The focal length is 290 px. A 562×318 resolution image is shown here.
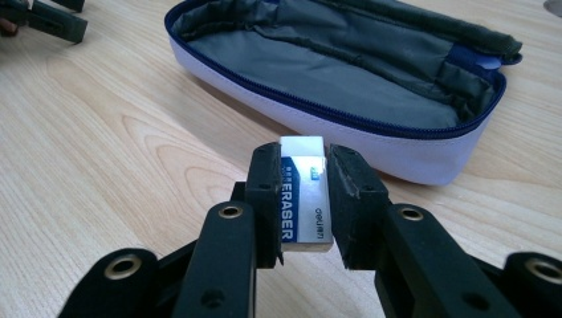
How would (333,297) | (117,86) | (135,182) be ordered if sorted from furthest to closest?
(117,86) > (135,182) > (333,297)

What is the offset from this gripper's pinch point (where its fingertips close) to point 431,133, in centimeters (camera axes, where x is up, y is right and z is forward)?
(1.8, 6.0, 1.8)

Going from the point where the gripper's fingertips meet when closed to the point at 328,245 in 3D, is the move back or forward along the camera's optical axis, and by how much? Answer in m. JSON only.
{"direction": "back", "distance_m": 0.020}

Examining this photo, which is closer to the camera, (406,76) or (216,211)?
(216,211)

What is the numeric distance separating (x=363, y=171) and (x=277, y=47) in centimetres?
19.4

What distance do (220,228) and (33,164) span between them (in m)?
0.19

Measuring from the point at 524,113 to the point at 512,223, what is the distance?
0.319 ft

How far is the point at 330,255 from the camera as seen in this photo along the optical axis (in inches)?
5.79

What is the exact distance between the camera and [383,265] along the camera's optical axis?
2.95 inches

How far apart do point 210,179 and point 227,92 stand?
56 mm

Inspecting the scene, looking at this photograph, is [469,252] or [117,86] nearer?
[469,252]

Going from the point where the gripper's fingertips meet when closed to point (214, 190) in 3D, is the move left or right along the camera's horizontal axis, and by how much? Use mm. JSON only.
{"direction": "left", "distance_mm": 48}

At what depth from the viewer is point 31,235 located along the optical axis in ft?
0.52

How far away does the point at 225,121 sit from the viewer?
207 mm

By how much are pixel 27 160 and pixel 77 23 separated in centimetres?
14.7

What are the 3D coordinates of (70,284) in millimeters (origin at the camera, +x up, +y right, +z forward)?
(-62, -104, 141)

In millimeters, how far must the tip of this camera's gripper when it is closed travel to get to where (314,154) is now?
10

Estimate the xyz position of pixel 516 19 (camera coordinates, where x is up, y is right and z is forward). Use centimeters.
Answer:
(13.8, 23.4, 28.4)

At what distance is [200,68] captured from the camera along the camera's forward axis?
186 mm

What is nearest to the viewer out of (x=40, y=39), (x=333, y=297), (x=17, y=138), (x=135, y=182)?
(x=333, y=297)

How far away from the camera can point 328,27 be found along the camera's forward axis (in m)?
0.24

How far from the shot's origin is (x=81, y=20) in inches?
10.43

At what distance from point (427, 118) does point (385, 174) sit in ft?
0.17

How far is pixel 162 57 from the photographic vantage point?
26.0 cm

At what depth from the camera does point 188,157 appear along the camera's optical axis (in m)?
0.19

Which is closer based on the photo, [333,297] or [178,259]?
[178,259]

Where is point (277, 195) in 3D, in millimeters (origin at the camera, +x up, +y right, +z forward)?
(-10, -1, 77)
